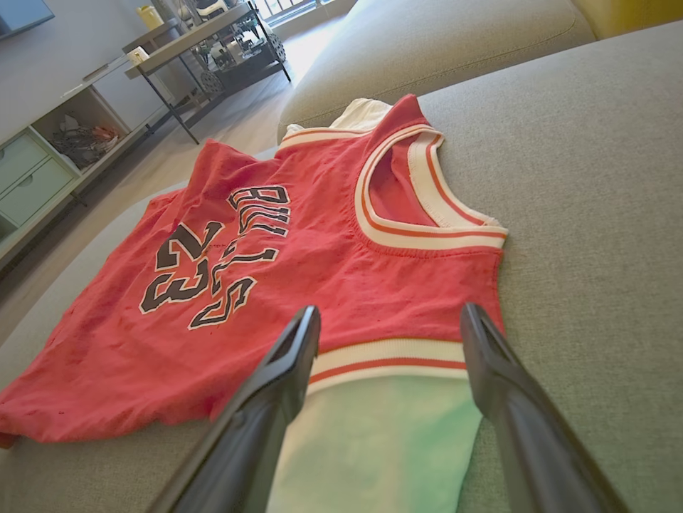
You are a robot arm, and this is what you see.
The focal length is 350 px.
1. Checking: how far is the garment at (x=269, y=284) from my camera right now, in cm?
24.0 centimeters.
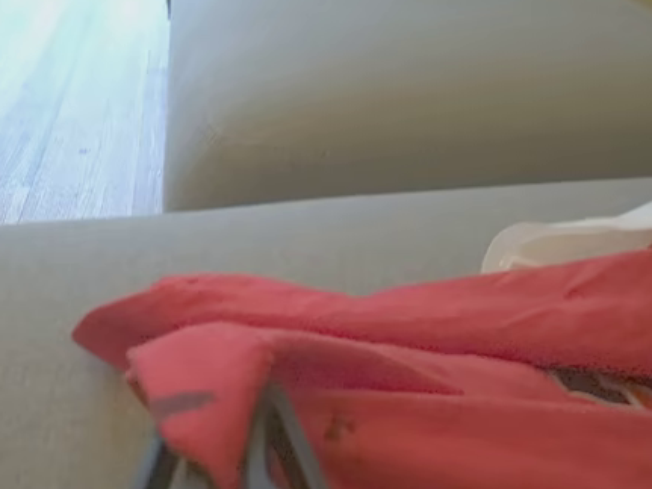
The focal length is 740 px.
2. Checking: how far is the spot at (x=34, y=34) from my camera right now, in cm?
200.7 centimeters.
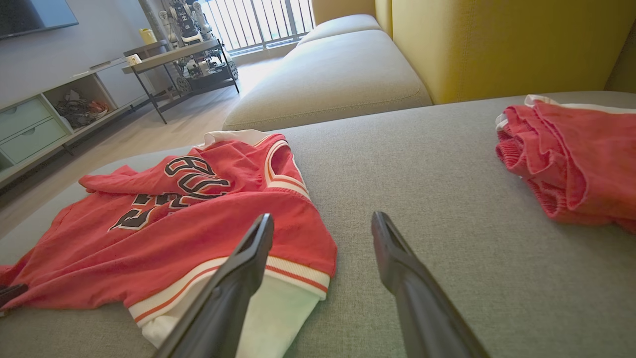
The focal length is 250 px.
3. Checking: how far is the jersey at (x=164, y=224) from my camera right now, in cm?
21.9 centimeters.
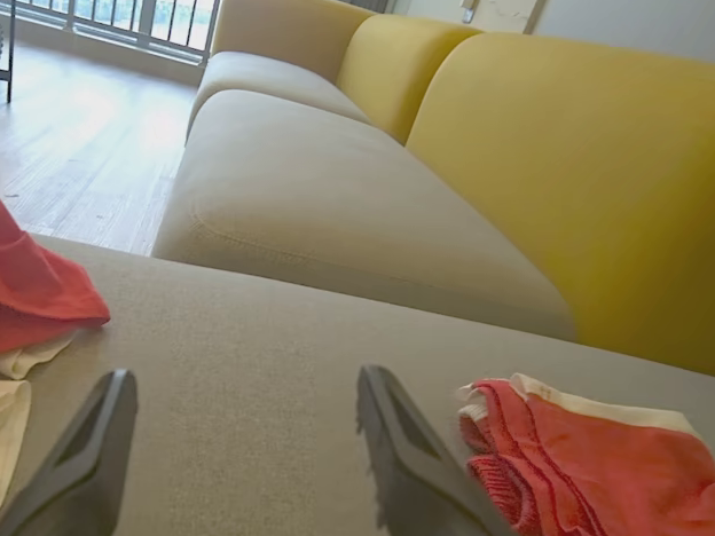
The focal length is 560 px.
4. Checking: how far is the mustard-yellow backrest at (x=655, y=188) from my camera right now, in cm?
82.2 centimeters.
